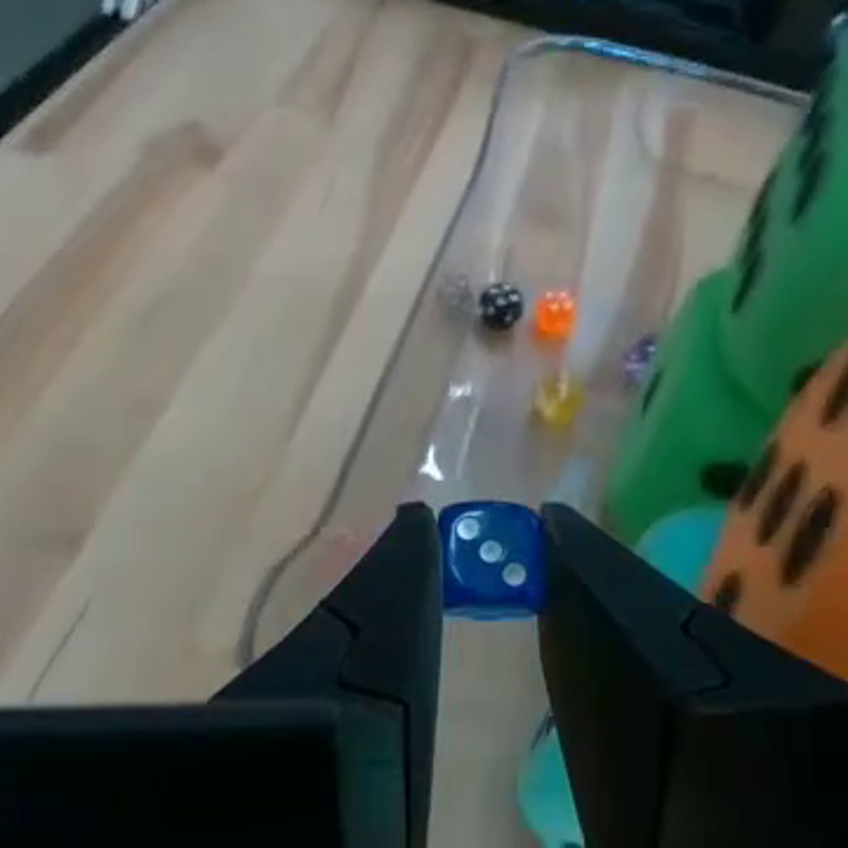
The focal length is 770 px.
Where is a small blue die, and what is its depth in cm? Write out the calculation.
Position in the image: (488, 528)
Edge pixels: (489, 503), (495, 619)
Span in the image = √((495 - 489)² + (619 - 503)²) = 116 px
Real span ≈ 1.4 cm
Depth = focal length × real span / span in the image = 770 × 1.4 / 116 = 9.3 cm
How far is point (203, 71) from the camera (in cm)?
40.7
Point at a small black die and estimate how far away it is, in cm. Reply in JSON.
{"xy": [498, 297], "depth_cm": 32.2}
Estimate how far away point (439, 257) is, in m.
0.342
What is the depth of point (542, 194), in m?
0.381
